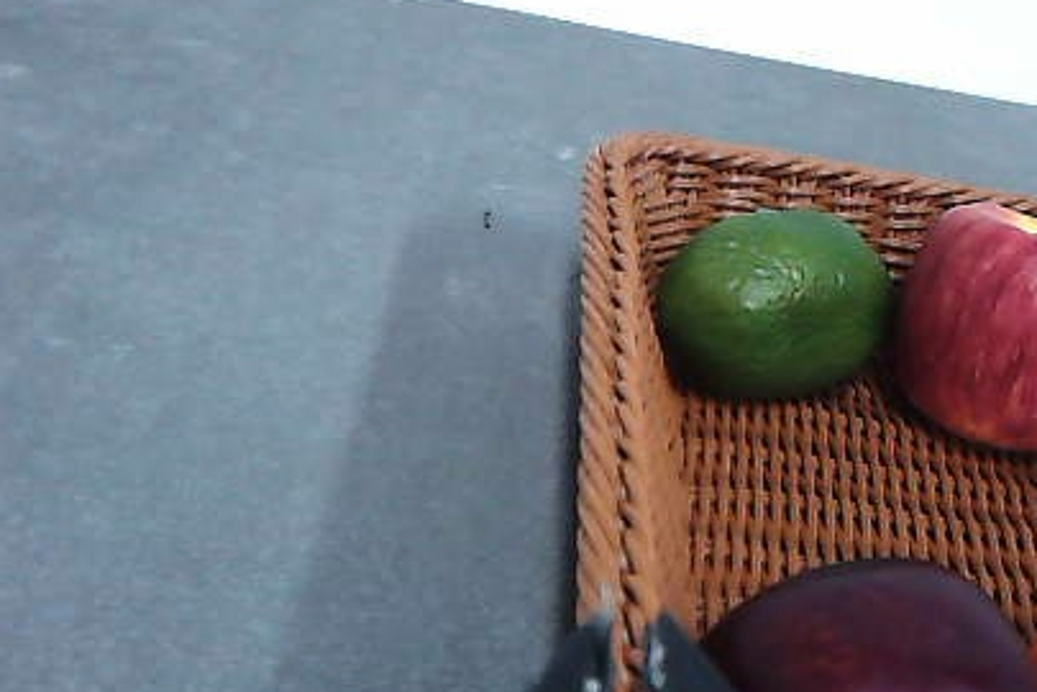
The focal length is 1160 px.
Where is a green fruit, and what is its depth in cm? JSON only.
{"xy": [774, 298], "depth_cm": 33.5}
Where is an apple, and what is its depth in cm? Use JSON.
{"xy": [1020, 319], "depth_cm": 33.2}
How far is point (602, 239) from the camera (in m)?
0.33
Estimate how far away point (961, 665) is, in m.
0.20
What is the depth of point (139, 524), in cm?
29.0
